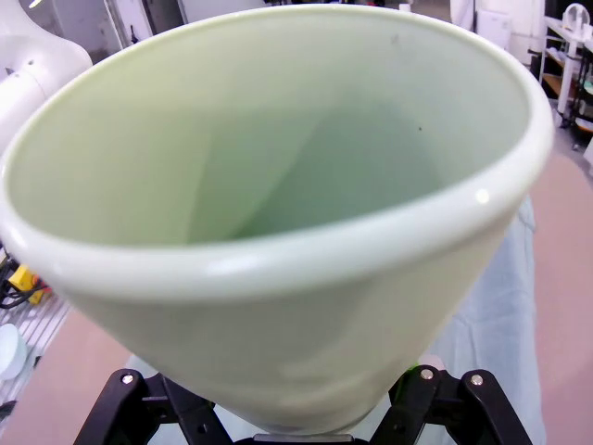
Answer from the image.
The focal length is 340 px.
What distance separates pixel 154,82 from the camera?
a. 2 inches
b. 4 inches
b.
How far into the scene is pixel 473,344, counting from the camera?
a. 1 inch
b. 9 inches
c. 2 inches
d. 5 inches
b.
camera to pixel 212,39 longer than camera to pixel 81,399?
a. No
b. Yes
a.
Please compute the straight-line distance between pixel 81,399 and pixel 473,344.
a. 14 inches
b. 7 inches
a.
Could you check if pixel 510,289 is closer to the camera than 7 inches?
a. Yes
b. No
b.
does pixel 203,50 sit closer to the lens than pixel 107,22 does
a. No
b. Yes
b.
